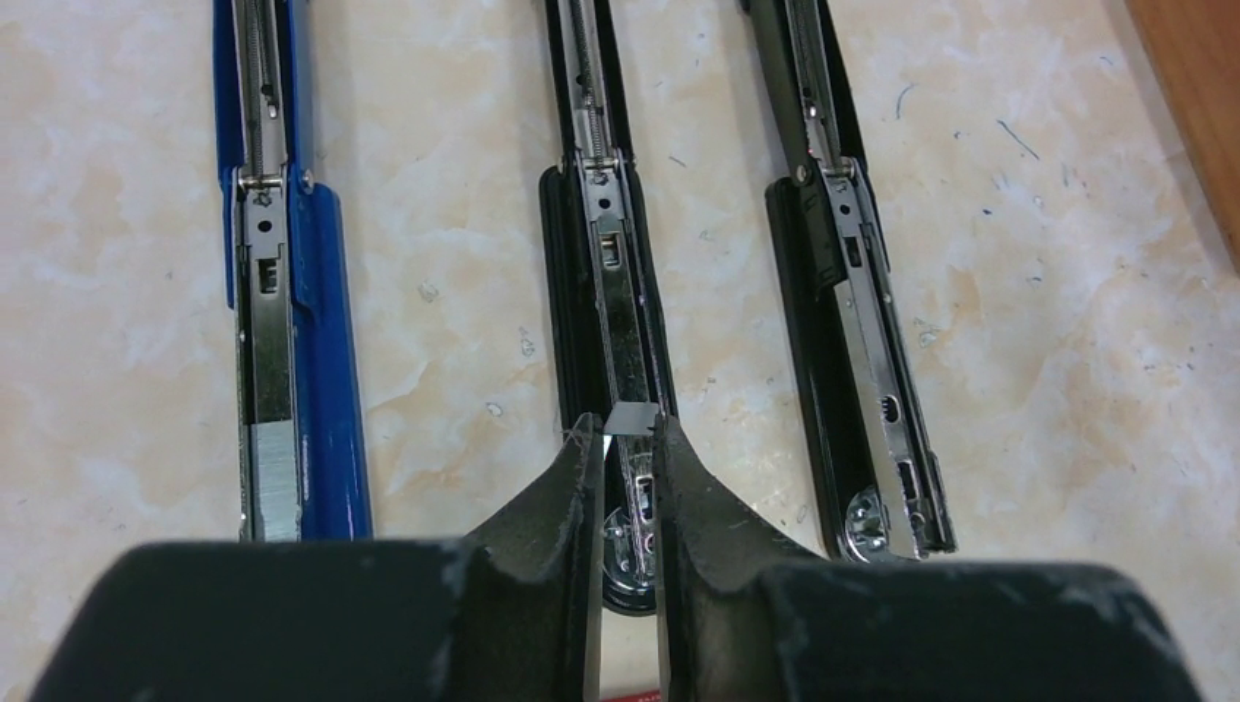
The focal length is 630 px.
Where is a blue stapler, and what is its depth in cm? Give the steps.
Pixel: (299, 410)
Endpoints: (227, 273), (344, 265)
Size in pixels = sqrt((344 - 227)^2 + (273 - 265)^2) = 117 px
Physical size ≈ 3.6 cm
Depth = focal length * physical size / size in pixels = 630 * 3.6 / 117 = 19.4 cm
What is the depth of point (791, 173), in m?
0.233
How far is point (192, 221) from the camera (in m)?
0.211
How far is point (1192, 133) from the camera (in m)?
0.279
